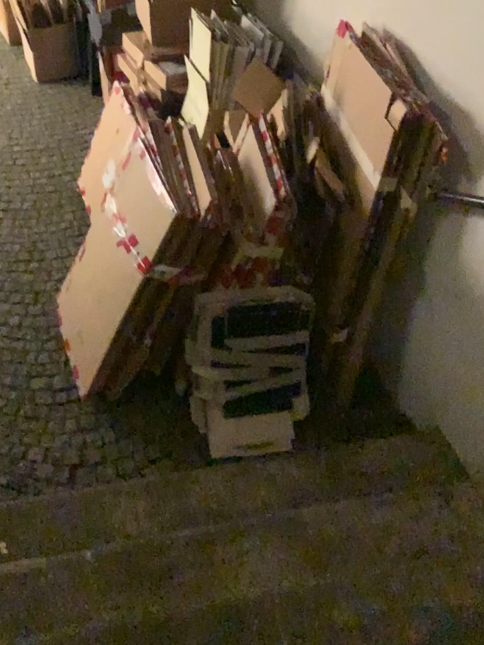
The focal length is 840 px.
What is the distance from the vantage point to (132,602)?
2152 millimetres

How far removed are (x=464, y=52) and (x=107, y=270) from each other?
4.83 ft

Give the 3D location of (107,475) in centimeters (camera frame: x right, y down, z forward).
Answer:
(-45, 51, 285)

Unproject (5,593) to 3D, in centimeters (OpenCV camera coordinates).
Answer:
(-62, 71, 223)

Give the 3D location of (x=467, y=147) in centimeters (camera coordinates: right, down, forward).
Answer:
(64, -50, 241)

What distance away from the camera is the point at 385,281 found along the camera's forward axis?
287 centimetres

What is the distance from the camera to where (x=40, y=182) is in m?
4.28

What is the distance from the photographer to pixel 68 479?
9.28 feet

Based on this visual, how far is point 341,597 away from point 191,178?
141 centimetres

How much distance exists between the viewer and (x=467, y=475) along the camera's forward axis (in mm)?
2707

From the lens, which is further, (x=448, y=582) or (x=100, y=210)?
(x=100, y=210)

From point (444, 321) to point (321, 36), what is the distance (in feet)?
3.95

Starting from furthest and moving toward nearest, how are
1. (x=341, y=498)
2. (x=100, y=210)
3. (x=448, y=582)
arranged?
(x=100, y=210)
(x=341, y=498)
(x=448, y=582)

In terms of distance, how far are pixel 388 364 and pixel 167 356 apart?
83cm

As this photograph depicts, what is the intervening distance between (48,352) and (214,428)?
0.81 metres

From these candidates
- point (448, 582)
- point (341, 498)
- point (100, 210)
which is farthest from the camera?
point (100, 210)

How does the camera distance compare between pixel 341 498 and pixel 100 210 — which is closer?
pixel 341 498

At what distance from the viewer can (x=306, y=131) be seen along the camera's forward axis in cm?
291

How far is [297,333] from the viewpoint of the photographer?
293 cm

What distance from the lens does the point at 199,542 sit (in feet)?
7.85

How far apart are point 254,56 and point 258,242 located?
0.84m

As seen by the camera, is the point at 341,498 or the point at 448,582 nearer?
the point at 448,582

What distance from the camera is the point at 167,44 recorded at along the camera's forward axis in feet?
12.1
